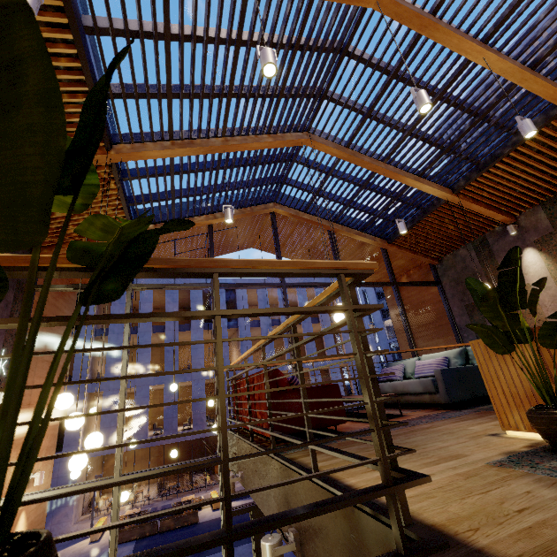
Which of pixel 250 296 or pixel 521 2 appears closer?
pixel 521 2

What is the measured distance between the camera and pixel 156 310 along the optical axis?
2978 cm

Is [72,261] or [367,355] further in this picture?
[367,355]

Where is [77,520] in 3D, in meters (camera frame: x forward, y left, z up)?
(17.83, 12.71, -15.26)

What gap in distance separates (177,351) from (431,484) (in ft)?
75.8

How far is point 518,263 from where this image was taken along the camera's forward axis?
2.04 m

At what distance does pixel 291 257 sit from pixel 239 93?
7511 mm

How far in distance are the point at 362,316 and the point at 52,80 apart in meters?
1.40

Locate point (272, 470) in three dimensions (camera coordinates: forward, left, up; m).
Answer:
(2.73, 0.06, -1.85)

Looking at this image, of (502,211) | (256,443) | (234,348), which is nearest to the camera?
(256,443)

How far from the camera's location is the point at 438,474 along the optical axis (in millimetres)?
1752

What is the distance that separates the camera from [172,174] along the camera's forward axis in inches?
242

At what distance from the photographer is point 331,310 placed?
4.18 ft

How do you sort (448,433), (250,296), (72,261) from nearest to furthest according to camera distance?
(72,261), (448,433), (250,296)

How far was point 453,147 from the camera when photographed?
6689 mm

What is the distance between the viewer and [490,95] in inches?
214

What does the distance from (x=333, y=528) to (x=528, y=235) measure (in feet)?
30.0

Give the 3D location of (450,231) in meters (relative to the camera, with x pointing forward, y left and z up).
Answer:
(8.86, -5.36, 1.48)

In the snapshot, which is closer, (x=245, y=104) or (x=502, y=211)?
(x=245, y=104)

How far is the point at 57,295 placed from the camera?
7.64 m

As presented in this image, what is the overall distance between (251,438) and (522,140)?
776 centimetres

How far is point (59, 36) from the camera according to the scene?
3.30 m

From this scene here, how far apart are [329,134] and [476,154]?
3.41 m
